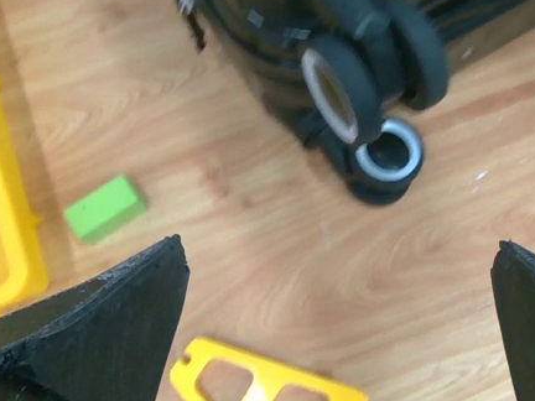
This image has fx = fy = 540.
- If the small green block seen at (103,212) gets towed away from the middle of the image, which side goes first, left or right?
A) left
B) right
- A
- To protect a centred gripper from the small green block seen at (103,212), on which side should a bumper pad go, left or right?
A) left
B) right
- A
